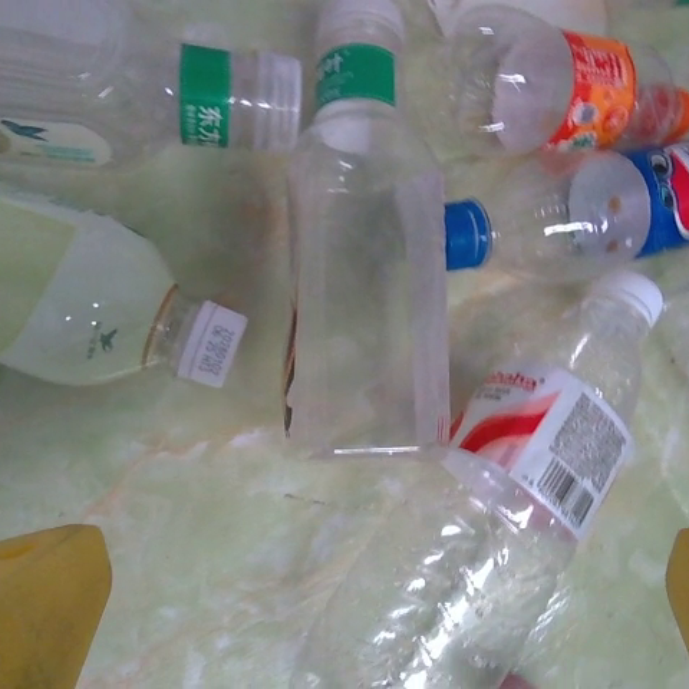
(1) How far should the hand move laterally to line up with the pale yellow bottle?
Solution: left: 106 mm
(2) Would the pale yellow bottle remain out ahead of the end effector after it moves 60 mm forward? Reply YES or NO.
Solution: YES
